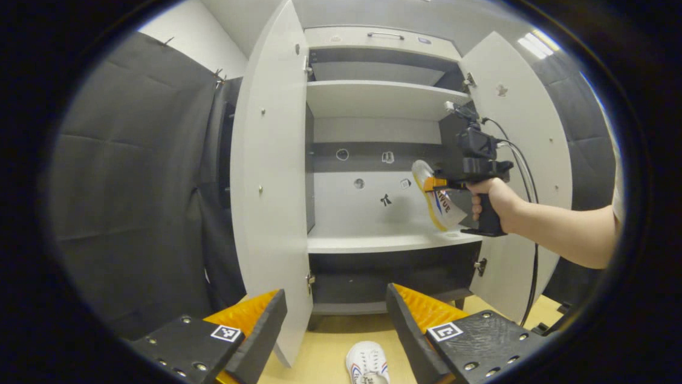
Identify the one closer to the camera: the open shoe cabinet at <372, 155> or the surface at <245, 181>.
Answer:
Between the open shoe cabinet at <372, 155> and the surface at <245, 181>, the one more in the foreground is the surface at <245, 181>.
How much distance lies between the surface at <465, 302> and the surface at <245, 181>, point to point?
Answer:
Between the surface at <465, 302> and the surface at <245, 181>, the distance is 739mm.
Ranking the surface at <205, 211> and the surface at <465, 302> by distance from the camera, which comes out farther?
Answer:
Of the two, the surface at <205, 211> and the surface at <465, 302>, the farther is the surface at <205, 211>.
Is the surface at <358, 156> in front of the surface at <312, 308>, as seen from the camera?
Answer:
nope
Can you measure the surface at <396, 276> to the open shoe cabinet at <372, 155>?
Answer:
The open shoe cabinet at <372, 155> lies at a distance from the surface at <396, 276> of about 462mm.
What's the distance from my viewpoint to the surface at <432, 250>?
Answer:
Seen from the camera, the surface at <432, 250> lies at a depth of 619mm.
